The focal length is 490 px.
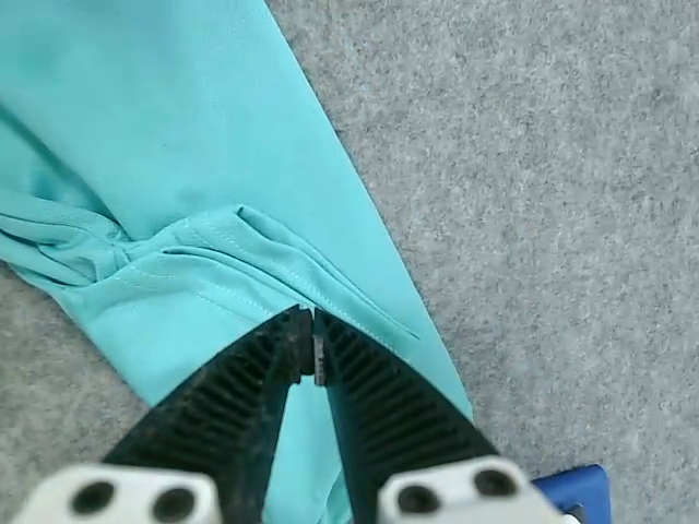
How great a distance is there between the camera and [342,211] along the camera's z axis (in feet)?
0.72

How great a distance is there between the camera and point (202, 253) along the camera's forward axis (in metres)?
0.20

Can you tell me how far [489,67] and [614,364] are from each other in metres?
0.17

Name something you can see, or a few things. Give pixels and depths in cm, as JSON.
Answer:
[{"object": "teal shirt", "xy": [164, 142], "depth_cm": 19.6}]

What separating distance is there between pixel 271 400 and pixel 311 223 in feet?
0.40

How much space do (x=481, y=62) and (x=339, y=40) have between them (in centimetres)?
6.5

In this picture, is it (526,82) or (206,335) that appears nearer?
(206,335)

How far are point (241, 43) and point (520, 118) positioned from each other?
128 millimetres

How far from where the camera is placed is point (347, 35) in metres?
0.20

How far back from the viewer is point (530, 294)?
0.820ft

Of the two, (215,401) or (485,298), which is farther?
(485,298)

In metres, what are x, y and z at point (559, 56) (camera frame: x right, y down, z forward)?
(0.099, -0.091, 0.229)

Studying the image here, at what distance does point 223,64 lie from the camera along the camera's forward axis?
195 mm

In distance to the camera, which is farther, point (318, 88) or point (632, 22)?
point (632, 22)

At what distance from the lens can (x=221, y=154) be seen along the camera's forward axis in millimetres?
201

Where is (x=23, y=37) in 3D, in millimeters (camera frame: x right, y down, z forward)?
(-113, -77, 175)

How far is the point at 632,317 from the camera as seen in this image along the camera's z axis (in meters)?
0.27

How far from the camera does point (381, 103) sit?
21.3cm
